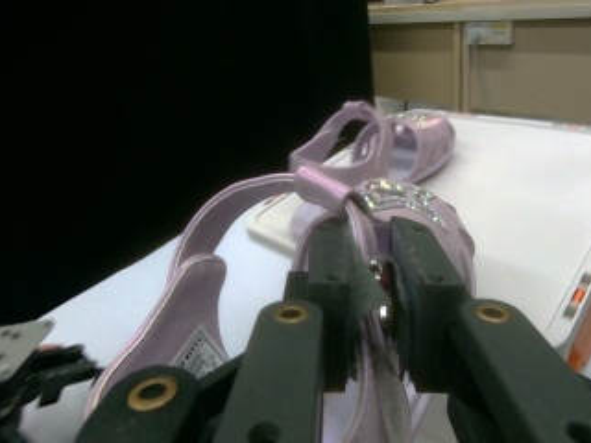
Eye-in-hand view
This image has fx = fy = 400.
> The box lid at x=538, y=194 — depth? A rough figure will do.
28 centimetres
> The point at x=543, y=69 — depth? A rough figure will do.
146 centimetres
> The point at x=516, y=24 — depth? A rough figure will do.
145 centimetres
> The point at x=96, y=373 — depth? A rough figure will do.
40 centimetres
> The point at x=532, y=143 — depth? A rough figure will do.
34 centimetres
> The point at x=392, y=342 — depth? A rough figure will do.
8 centimetres
